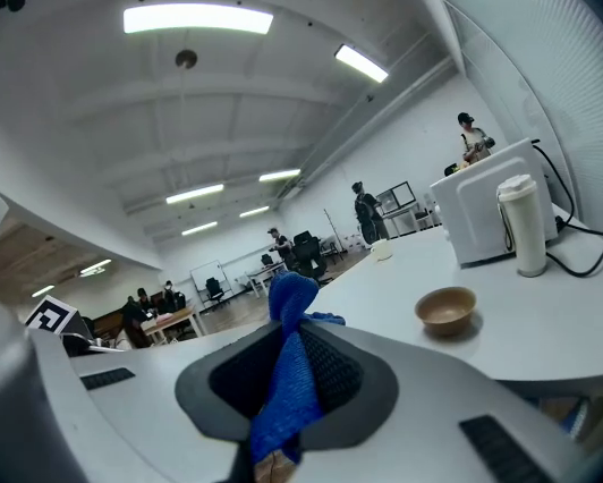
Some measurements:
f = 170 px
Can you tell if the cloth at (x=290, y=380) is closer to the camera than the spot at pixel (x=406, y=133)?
yes
